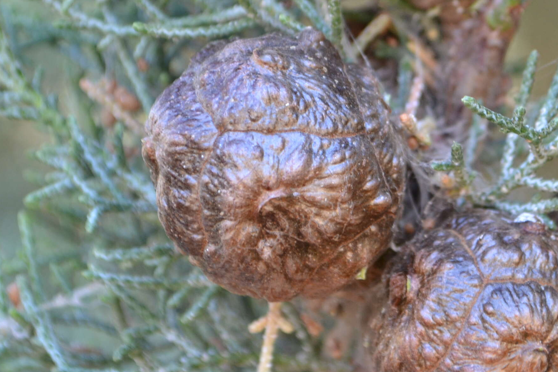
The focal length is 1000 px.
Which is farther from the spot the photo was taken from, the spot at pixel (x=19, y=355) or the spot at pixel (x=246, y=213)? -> the spot at pixel (x=19, y=355)
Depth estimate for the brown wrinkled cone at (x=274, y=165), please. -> 8.6 cm
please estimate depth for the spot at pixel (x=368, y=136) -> 9.0 cm
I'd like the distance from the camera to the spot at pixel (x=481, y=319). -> 9.0 cm
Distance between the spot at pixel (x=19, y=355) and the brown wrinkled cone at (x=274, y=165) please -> 5.5 cm
